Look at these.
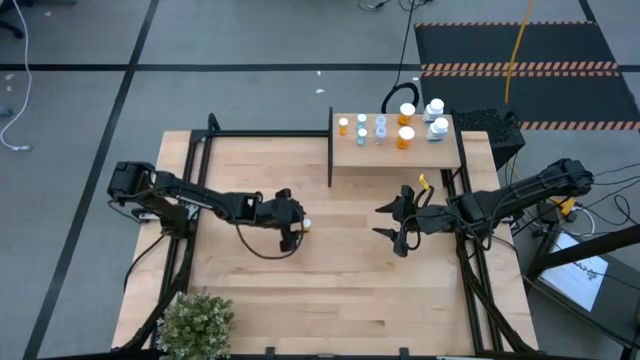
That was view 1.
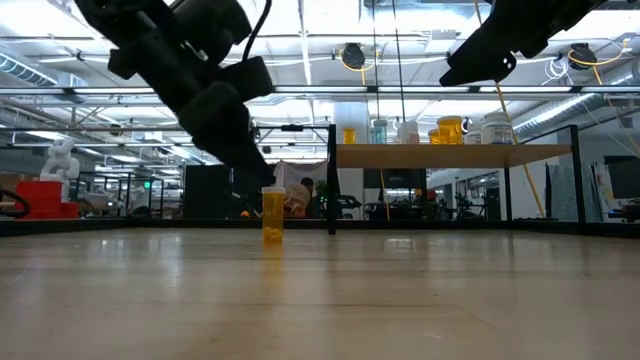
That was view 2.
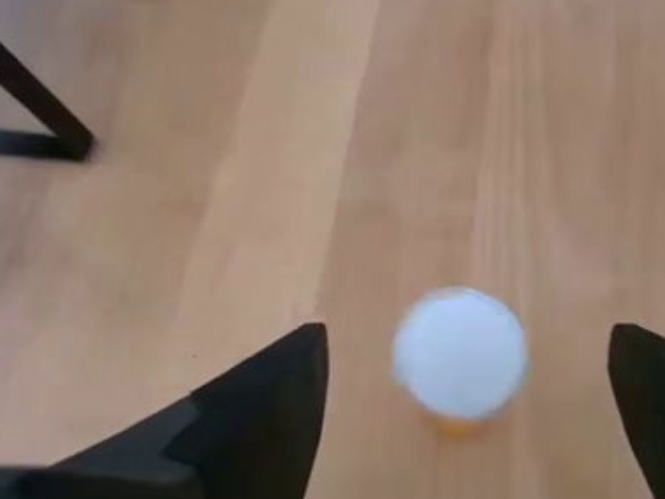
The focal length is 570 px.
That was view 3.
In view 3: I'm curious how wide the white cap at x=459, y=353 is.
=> The real-world width of the white cap at x=459, y=353 is close to 26 millimeters.
